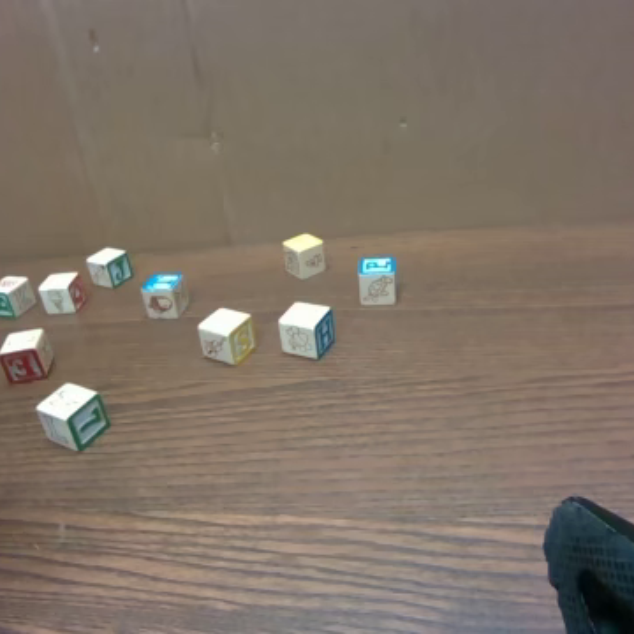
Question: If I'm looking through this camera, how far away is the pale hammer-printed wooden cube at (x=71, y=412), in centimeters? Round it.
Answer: Somewhere near 36 cm.

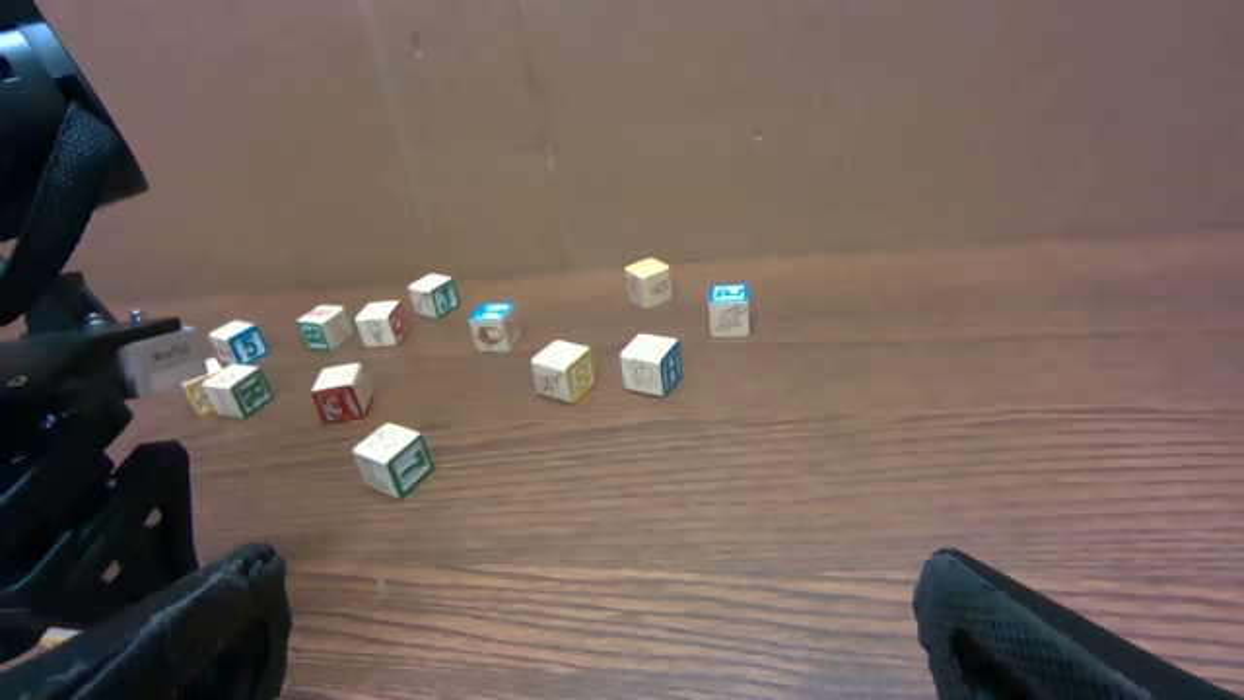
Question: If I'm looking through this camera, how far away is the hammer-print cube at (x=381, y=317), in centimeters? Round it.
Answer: Somewhere near 54 cm.

